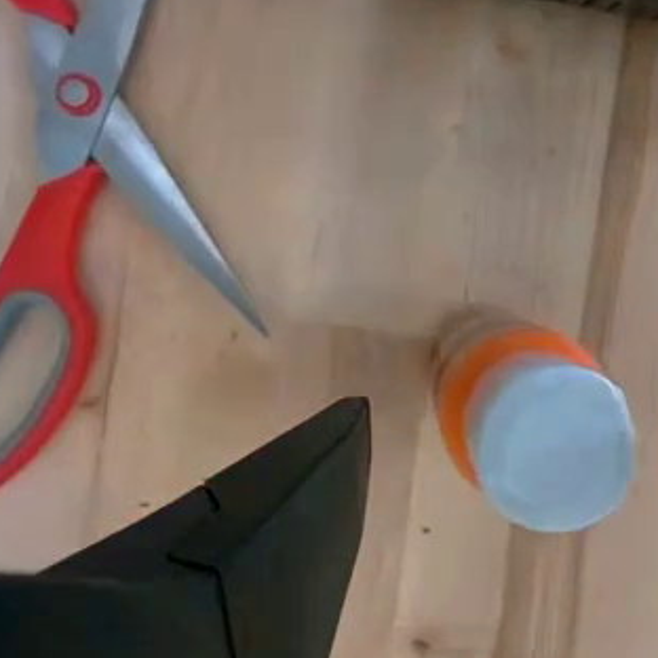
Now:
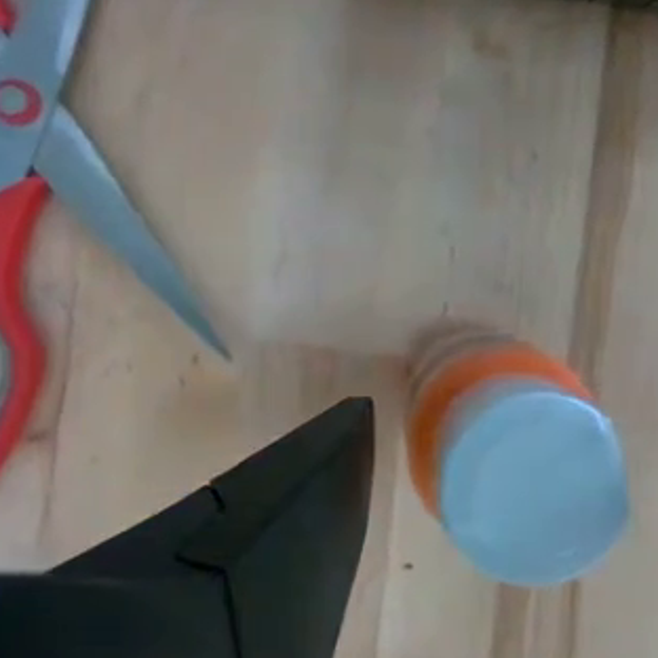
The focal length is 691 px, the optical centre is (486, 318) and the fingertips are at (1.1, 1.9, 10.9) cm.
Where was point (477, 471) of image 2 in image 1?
[505, 435]
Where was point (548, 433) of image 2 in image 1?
[565, 403]
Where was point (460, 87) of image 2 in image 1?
[484, 87]
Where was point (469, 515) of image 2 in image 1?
[499, 469]
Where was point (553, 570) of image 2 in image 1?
[572, 516]
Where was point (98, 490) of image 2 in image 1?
[144, 454]
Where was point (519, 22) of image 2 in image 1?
[541, 28]
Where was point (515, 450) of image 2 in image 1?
[539, 414]
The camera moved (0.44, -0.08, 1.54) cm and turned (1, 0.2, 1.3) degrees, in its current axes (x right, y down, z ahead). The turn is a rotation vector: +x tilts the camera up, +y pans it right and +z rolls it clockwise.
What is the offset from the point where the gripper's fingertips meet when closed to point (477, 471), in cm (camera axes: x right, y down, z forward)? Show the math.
Same point in image 1: (505, 435)
Lens distortion: small
With the camera's turn undone = (505, 435) rotated by (-1, -0.2, -1.3) degrees = (505, 447)
Shift in x = 505 - 477 = 28 px
Pixels from centre = 505 - 486 = 19 px
Depth = (focal length · move right - pixels from centre · move ahead) / shift = (691 · 0.44 - 19 · 1.54) / 28 = (304.04 - 29.26) / 28 = 274.78 / 28 = 9.8 cm
Right of the camera = (x - centre x) · depth / focal length = (477 - 486) · 9.8 / 691 = -0.1 cm
Down from the camera = (y - centre y) · depth / focal length = (471 - 318) · 9.8 / 691 = 2.2 cm
Offset = (right, down, depth) - fingertips = (-0.1, 2.2, 9.8) - (1.1, 1.9, 10.9) = (-1.2, 0.3, -1.1) cm
Between the fingers? yes
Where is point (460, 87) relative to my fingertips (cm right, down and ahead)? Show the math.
Same point in image 1: (484, 87)
Lens distortion: small
With the camera's turn undone = (484, 87) rotated by (-1, -0.2, -1.3) degrees = (477, 100)
Shift in x = 477 - 460 = 17 px
Pixels from centre = 477 - 486 = -9 px
Depth = (focal length · move right - pixels from centre · move ahead) / shift = (691 · 0.44 - (-9) · 1.54) / 17 = (304.04 - (-13.86)) / 17 = 317.9 / 17 = 18.7 cm
Right of the camera = (x - centre x) · depth / focal length = (460 - 486) · 18.7 / 691 = -0.7 cm
Down from the camera = (y - centre y) · depth / focal length = (87 - 318) · 18.7 / 691 = -6.3 cm
Offset = (right, down, depth) - fingertips = (-0.7, -6.3, 18.7) - (1.1, 1.9, 10.9) = (-1.8, -8.2, 7.8) cm
Between the fingers? no
